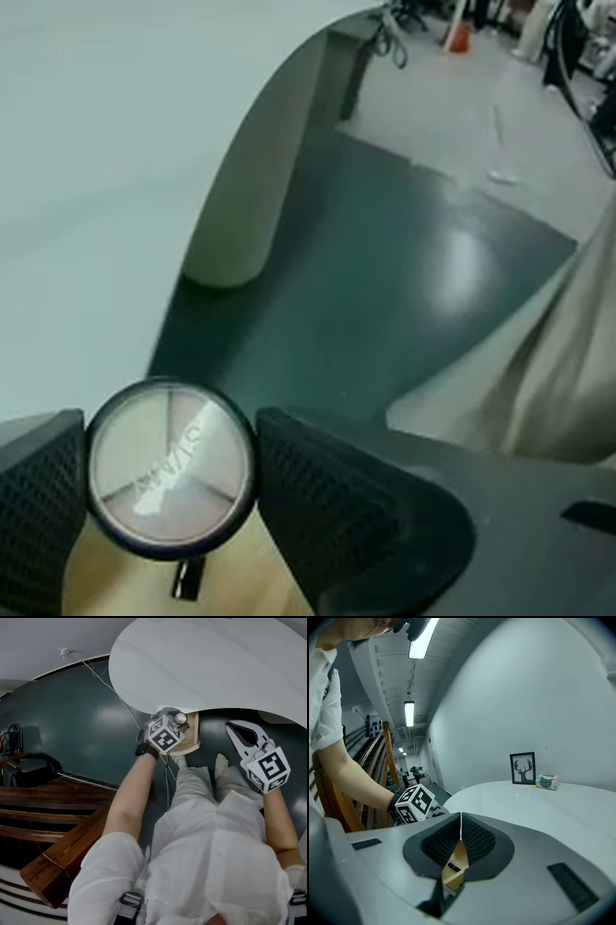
The direct distance between pixel (305, 203) and the pale table leg located at (250, 157) works out to 61.0 cm.
Comparing the small round makeup compact located at (171, 466) with the pale table leg located at (250, 157), the object at greater depth is the pale table leg.
Measured point to point, pixel (243, 491) and the small round makeup compact located at (171, 466) are 1.9 cm apart.
Between pixel (137, 114) and pixel (501, 141), the distance is 258.0 cm.
The estimated depth of pixel (308, 233) from the camera is 122.7 cm.
The range from the camera to pixel (243, 491) is 9.4 cm.
As the crow flies, pixel (431, 80) to pixel (308, 233) is 210.3 cm.
Pixel (305, 203) lies at roughly 130.1 cm from the camera.
